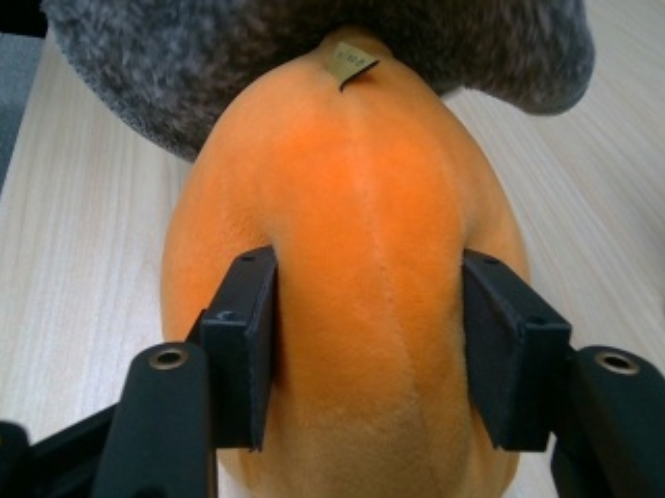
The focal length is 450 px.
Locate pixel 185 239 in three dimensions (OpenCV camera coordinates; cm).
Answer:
(-3.7, -0.2, 11.3)

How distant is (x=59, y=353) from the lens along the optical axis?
0.172 metres

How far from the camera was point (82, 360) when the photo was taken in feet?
0.565

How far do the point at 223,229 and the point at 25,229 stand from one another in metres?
0.156

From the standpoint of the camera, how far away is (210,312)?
0.071 metres

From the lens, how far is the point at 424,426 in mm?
80

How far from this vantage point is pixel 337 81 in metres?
0.099

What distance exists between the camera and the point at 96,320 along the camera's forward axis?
7.20 inches

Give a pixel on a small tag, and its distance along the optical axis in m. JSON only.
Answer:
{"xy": [352, 61], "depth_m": 0.101}

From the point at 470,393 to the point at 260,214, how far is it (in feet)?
0.179

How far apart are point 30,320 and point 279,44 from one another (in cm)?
15.1

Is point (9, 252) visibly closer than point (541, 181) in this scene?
Yes

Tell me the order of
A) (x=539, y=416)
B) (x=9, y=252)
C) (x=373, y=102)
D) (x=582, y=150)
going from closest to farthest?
(x=539, y=416) < (x=373, y=102) < (x=9, y=252) < (x=582, y=150)

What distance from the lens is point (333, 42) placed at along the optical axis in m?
0.111

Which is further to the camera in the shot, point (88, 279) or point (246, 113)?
point (88, 279)

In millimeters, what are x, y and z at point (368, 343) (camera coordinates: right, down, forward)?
(6, 17, 81)

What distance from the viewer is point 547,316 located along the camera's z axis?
7.3cm

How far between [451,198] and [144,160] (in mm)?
199
